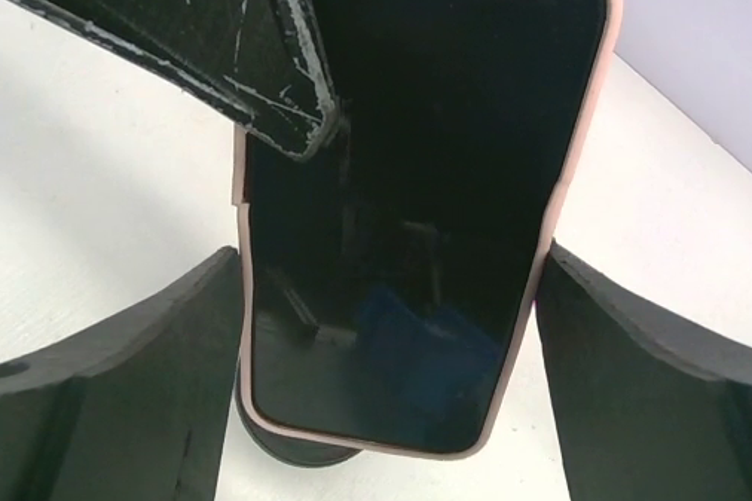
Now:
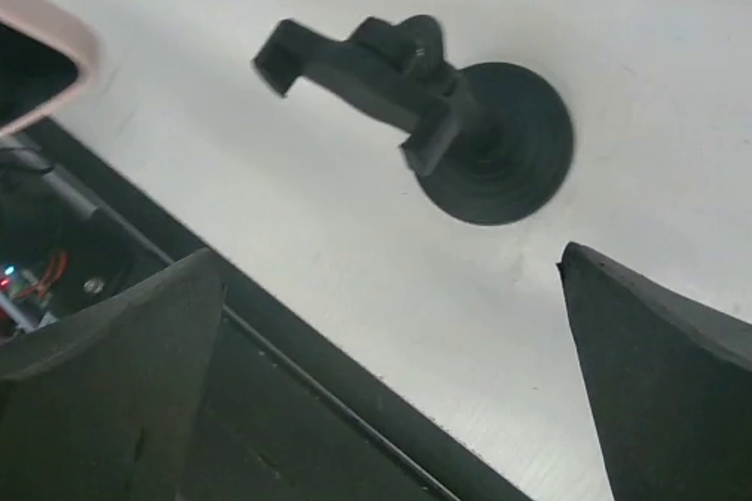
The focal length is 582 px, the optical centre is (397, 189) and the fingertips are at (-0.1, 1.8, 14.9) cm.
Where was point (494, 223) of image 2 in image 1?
[304, 466]
